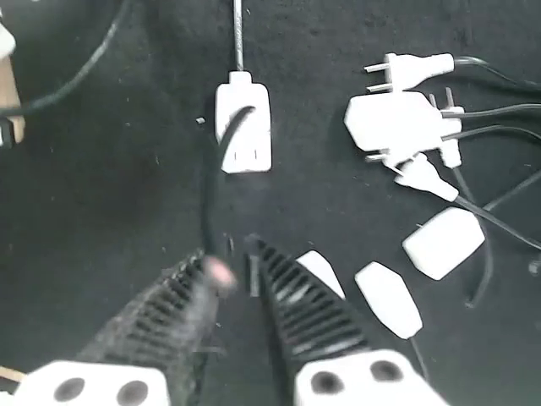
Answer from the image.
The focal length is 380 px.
(1) Please report the distance between the lens and the spot at pixel 238,260.
Solution: 25.6 centimetres
(2) What depth does the camera see the two-prong plug located at 407,63 at?
Solution: 23.6 centimetres
(3) depth of the white block located at 397,122
Solution: 22.8 centimetres
(4) The spot at pixel 418,214 or the black lead located at 211,186: which one is farther away from the camera?
Solution: The spot at pixel 418,214
(5) Depth to the spot at pixel 446,200, please.
Solution: 28.0 centimetres
(6) How far does the camera sit from the outlet socket located at 244,127?
Solution: 22.0 centimetres
(7) Tell me the distance from the camera to the spot at pixel 242,63.
Solution: 22.8 centimetres
